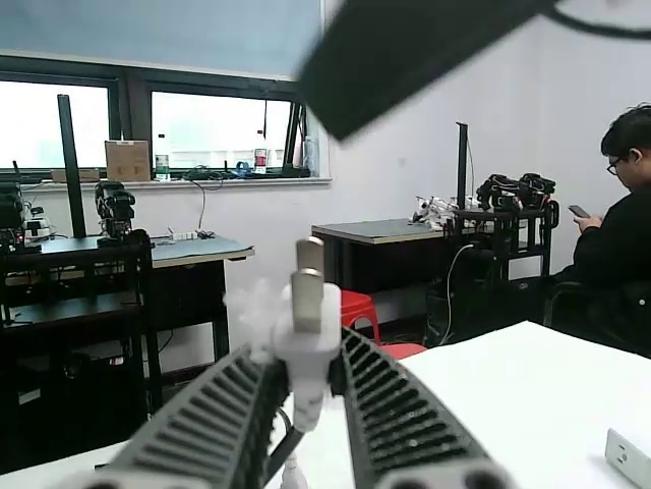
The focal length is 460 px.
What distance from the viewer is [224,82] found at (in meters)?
1.743

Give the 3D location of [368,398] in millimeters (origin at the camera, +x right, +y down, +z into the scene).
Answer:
(11, 34, 98)

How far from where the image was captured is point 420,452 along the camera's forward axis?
8.5 centimetres

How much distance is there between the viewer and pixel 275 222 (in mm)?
1832

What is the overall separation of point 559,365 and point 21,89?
1694mm

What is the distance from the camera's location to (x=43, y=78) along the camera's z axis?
1512 millimetres

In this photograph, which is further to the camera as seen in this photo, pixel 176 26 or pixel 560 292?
pixel 176 26

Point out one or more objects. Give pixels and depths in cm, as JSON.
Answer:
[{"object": "cardboard box", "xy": [127, 159], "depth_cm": 152.7}, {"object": "white two-prong plug", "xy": [303, 324], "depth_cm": 11.4}, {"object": "bottle", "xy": [261, 162], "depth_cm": 187.5}, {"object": "red stool", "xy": [358, 307], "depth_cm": 148.3}, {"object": "white table", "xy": [529, 368], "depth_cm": 50.5}]

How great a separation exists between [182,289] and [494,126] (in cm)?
167.2

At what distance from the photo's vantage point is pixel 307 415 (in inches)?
4.77

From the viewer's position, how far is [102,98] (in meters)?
1.592

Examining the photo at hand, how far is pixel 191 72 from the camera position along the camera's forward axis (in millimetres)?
1681

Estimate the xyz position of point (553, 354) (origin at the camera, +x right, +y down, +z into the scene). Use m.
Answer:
(0.275, 0.133, 0.537)

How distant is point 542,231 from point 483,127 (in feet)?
2.797

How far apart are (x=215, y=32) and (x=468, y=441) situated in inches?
71.06

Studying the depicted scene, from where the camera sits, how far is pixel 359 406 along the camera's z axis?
0.318ft

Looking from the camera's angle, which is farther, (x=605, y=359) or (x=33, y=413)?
(x=33, y=413)

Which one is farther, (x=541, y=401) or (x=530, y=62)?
(x=530, y=62)
